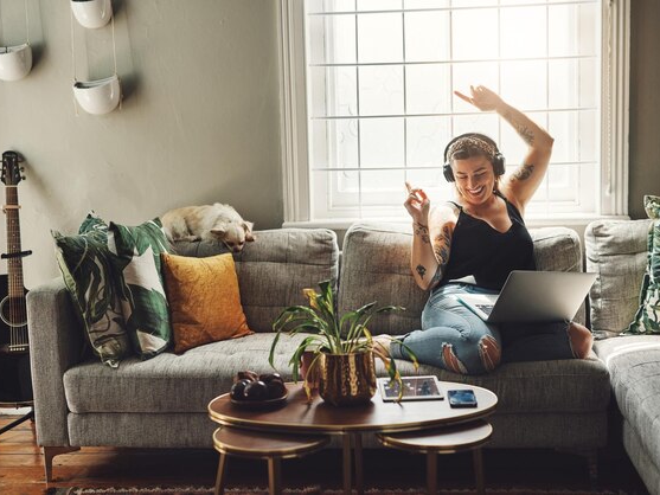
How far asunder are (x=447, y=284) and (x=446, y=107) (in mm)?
1006

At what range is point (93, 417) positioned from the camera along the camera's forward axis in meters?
2.96

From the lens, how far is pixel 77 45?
3.84 meters

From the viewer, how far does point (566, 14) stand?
377 cm

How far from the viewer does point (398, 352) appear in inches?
115

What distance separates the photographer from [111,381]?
2936mm

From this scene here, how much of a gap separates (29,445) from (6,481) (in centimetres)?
41

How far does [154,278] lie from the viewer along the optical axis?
3.14 metres

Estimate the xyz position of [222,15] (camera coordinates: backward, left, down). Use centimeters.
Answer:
(-379, 50, -107)

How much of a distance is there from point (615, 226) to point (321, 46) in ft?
5.07

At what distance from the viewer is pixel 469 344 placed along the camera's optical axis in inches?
111

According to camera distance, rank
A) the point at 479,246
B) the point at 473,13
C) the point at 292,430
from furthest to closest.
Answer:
the point at 473,13 → the point at 479,246 → the point at 292,430

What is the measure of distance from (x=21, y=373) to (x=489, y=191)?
2128 mm

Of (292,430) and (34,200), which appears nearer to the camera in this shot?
(292,430)

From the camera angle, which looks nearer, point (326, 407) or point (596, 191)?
point (326, 407)

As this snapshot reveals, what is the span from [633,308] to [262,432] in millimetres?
1785

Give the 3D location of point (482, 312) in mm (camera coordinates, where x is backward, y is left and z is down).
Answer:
(-2973, -549, 232)

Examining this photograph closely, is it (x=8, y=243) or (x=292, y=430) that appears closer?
(x=292, y=430)

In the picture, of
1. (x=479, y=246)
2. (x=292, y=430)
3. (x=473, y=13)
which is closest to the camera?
(x=292, y=430)

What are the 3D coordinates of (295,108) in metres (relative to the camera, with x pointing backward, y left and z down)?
(-3.78, 0.16, -0.64)

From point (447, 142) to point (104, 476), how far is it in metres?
2.09

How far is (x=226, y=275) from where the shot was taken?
3.34 meters

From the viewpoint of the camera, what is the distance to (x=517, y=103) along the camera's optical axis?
12.5 feet
